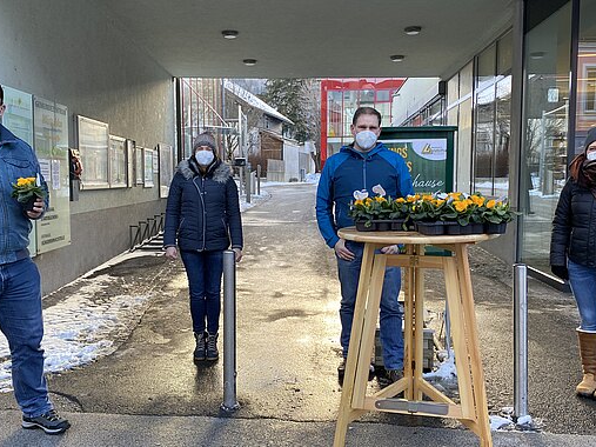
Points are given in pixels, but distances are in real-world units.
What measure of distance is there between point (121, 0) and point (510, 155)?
6.42 meters

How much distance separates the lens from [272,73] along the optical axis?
13781mm

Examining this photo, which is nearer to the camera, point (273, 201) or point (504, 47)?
point (504, 47)

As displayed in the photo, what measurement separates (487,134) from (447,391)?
7.91 meters

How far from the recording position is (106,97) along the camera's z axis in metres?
9.26

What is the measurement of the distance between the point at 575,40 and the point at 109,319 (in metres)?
6.42

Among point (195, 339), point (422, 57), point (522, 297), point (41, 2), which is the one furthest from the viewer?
point (422, 57)

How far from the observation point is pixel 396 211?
9.80 ft

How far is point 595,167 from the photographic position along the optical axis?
144 inches

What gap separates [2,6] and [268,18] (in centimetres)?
420

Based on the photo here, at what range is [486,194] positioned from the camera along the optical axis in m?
10.7

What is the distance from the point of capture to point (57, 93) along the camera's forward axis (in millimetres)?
7305

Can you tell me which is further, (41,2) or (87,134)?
(87,134)

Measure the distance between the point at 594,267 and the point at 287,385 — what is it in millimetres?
2227

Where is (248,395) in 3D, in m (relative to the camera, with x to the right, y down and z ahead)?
(-0.34, 1.18, 3.91)

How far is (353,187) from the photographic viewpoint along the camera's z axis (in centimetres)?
386

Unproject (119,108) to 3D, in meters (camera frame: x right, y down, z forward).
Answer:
(-3.14, -2.02, 10.02)

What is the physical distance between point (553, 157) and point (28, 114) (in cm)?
665

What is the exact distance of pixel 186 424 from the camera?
3.45 metres

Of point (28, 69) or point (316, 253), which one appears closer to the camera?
point (28, 69)

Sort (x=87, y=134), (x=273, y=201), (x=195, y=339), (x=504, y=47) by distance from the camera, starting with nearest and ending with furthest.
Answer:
(x=195, y=339), (x=87, y=134), (x=504, y=47), (x=273, y=201)

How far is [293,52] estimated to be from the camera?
1158cm

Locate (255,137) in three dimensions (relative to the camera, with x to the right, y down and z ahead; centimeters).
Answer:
(-427, -870, 5763)
